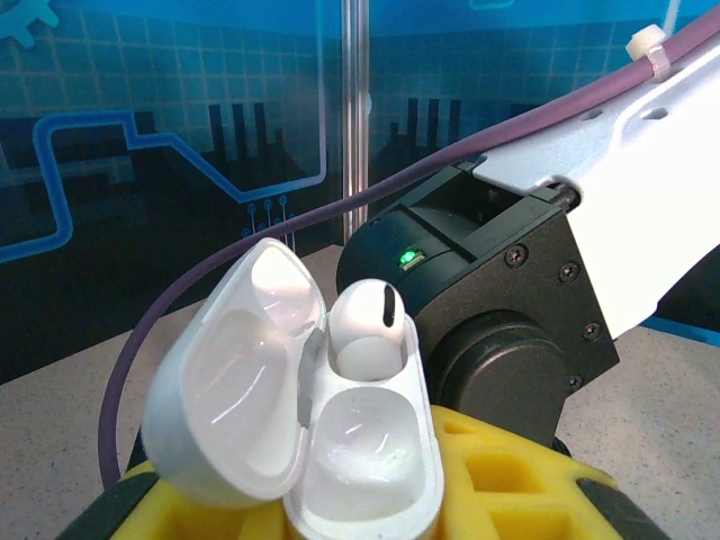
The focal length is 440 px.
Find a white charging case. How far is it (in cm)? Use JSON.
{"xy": [253, 422], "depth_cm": 5.6}
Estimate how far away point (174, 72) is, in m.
0.60
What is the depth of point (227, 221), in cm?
72.1
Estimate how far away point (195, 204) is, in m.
0.67
